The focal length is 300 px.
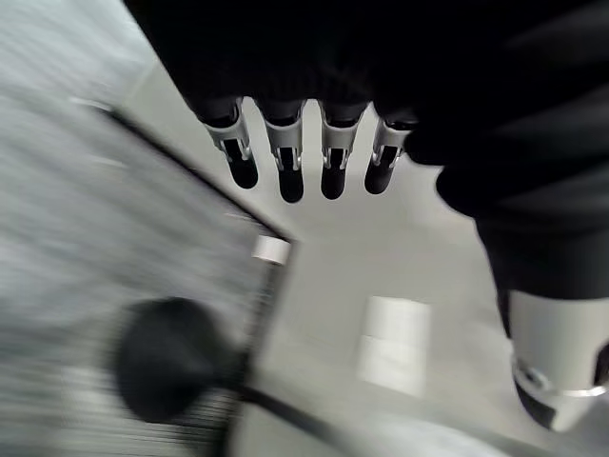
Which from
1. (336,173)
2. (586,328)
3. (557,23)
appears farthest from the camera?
(336,173)

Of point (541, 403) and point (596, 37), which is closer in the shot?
point (596, 37)

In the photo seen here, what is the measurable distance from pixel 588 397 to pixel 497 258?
0.296 ft

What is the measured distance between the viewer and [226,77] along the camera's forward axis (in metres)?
0.076

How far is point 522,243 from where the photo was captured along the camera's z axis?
0.084m

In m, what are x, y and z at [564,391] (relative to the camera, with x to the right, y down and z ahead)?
(0.117, 0.067, 0.137)

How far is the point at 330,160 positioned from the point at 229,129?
64 millimetres

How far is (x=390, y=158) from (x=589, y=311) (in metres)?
0.109

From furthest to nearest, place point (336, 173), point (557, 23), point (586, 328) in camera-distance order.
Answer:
point (336, 173) → point (586, 328) → point (557, 23)

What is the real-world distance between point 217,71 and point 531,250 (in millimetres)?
99

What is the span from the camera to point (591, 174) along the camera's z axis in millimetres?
62

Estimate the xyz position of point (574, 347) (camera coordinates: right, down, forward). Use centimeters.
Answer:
(10.7, 4.1, 12.2)

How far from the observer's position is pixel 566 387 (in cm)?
13.5

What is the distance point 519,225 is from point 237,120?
0.389ft

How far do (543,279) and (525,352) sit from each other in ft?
0.165

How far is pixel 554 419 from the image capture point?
0.494 feet

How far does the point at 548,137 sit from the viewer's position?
0.197 ft

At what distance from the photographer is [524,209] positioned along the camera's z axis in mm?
73

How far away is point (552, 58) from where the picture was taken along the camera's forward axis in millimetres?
51

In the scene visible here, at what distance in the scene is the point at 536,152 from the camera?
6.3 centimetres

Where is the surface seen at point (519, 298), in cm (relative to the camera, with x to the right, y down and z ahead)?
(8.5, 2.2, 12.2)

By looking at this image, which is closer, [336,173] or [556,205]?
[556,205]
